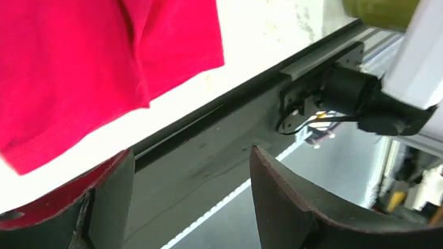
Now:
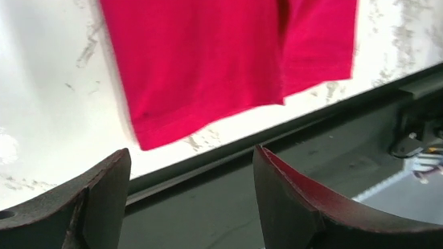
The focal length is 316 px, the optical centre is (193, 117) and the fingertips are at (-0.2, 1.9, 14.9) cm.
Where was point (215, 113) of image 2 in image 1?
[88, 126]
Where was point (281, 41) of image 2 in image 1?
[132, 51]
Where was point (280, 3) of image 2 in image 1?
[124, 15]
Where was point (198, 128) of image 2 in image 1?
[72, 143]
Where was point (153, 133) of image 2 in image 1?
[26, 157]
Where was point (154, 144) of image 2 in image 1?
[31, 167]
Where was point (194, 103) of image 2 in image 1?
[62, 121]
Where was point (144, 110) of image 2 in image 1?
[9, 139]
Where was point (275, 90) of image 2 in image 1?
[138, 96]
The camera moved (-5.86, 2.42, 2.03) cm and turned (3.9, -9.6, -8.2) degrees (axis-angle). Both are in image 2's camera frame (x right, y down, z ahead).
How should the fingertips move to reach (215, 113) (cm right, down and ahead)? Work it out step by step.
Match in image 1: (88, 126)
Lens distortion: small
With the camera's turn undone = (88, 126) rotated by (-3.9, 9.6, 8.2) degrees = (142, 136)
Disparity in x = 142 - 215 = -73 px
Pixels from centre = 142 - 193 = -51 px
Depth = (focal length · move right - pixels from centre · move ahead) / disparity = (316 · (-5.86) - (-51) · 2.03) / (-73) = (-1851.76 - (-103.53)) / (-73) = -1748.23 / (-73) = 23.9 cm
Right of the camera = (x - centre x) · depth / focal length = (215 - 193) · 23.9 / 316 = 1.7 cm
Down from the camera = (y - centre y) · depth / focal length = (113 - 117) · 23.9 / 316 = -0.3 cm
Offset = (right, down, depth) - fingertips = (1.7, -0.3, 23.9) - (-0.2, 1.9, 14.9) = (1.9, -2.2, 9.0) cm
Is that point where the fingertips would close? no
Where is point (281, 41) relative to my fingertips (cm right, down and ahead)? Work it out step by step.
Match in image 1: (132, 51)
Lens distortion: small
With the camera's turn undone = (132, 51) rotated by (-3.9, 9.6, 8.2) degrees = (194, 70)
Disparity in x = 194 - 281 = -87 px
Pixels from centre = 194 - 193 = 1 px
Depth = (focal length · move right - pixels from centre · move ahead) / disparity = (316 · (-5.86) - 1 · 2.03) / (-87) = (-1851.76 - 2.03) / (-87) = -1853.79 / (-87) = 21.3 cm
Right of the camera = (x - centre x) · depth / focal length = (281 - 193) · 21.3 / 316 = 5.9 cm
Down from the camera = (y - centre y) · depth / focal length = (41 - 117) · 21.3 / 316 = -5.1 cm
Offset = (right, down, depth) - fingertips = (5.9, -5.1, 21.3) - (-0.2, 1.9, 14.9) = (6.1, -7.0, 6.4) cm
Is that point where the fingertips would close? no
